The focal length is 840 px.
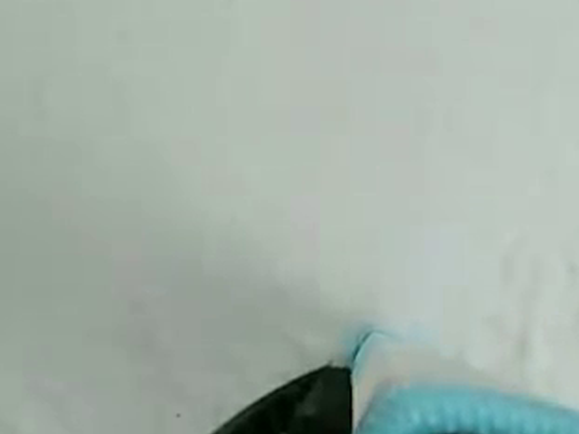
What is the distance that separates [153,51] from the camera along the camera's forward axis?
0.840ft

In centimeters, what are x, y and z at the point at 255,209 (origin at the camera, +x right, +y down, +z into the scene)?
(-1.0, -0.2, 25.6)

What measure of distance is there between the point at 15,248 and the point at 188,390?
65 mm

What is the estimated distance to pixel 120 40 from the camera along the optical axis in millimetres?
256

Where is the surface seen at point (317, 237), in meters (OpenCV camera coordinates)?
(0.008, 0.006, 0.256)

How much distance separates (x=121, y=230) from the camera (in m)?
0.258

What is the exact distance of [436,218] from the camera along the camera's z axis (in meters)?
0.253

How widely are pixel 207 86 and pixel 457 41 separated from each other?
0.075 m

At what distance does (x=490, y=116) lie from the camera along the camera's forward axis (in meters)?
0.251

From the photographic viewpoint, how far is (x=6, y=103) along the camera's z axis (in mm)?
259

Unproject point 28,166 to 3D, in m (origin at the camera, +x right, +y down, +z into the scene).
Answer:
(-0.075, -0.014, 0.259)

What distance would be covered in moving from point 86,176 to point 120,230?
0.018 metres

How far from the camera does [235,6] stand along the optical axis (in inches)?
10.01

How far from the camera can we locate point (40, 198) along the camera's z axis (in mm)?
259

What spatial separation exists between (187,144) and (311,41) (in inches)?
1.87

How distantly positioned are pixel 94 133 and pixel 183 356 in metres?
0.071

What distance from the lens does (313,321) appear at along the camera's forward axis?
0.842 feet

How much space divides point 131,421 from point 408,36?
142 mm
